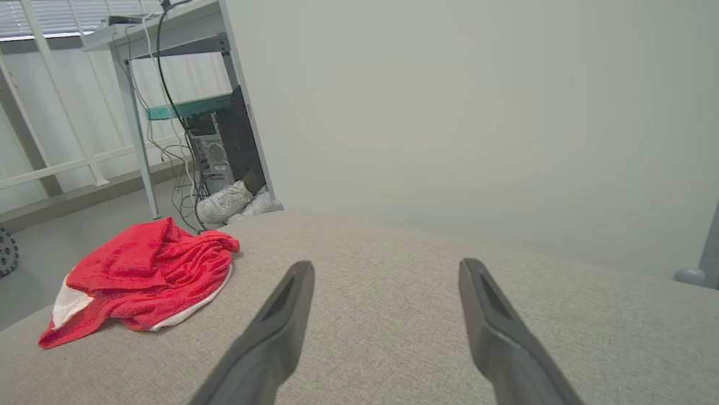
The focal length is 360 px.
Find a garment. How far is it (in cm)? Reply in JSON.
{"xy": [156, 273], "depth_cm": 35.7}
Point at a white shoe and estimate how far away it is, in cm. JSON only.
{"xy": [224, 203], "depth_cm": 128.6}
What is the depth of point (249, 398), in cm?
6.6
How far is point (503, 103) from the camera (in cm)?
58.9
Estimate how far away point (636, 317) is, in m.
0.265
